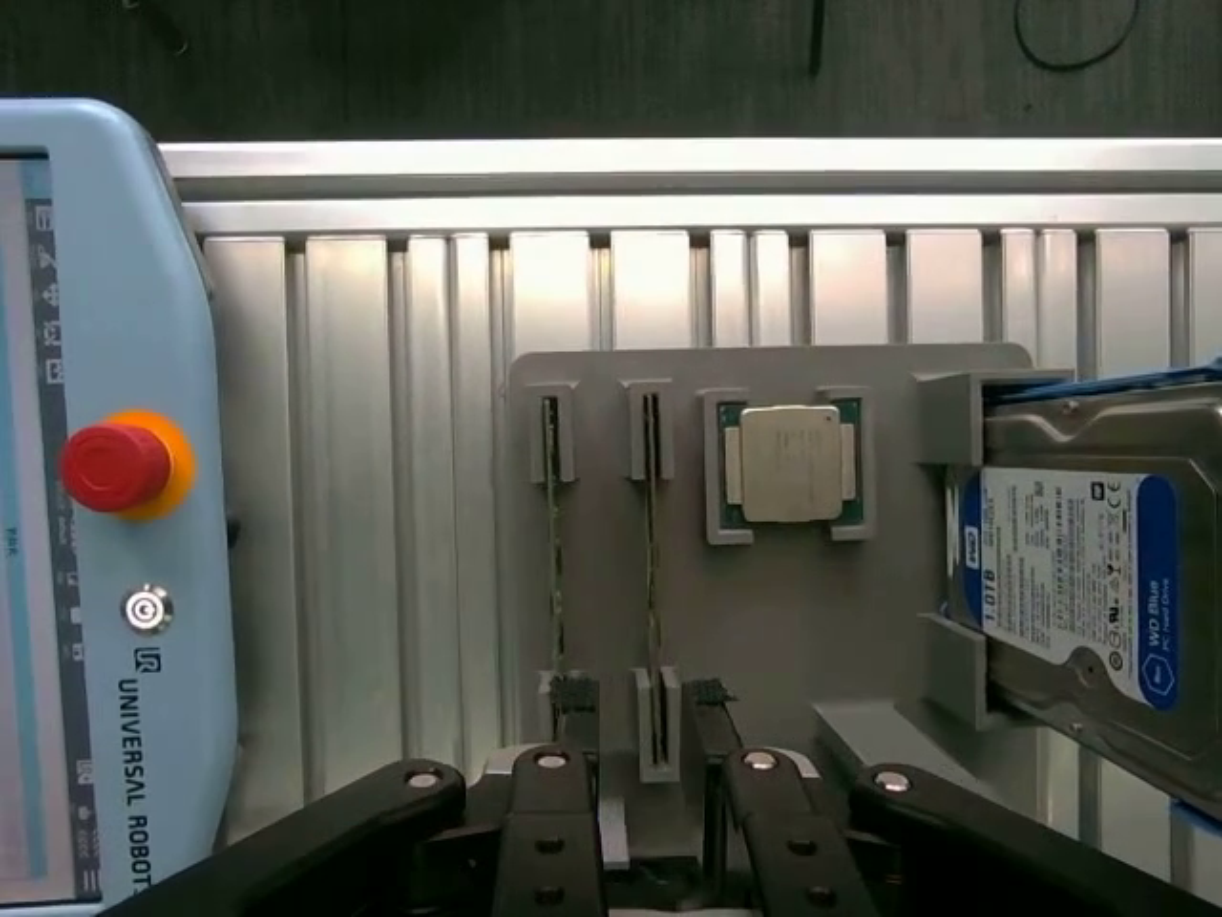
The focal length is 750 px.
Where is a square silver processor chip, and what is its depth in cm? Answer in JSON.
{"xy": [791, 440], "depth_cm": 28.1}
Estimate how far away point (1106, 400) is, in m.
0.204
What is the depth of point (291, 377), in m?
0.296
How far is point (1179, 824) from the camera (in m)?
0.314
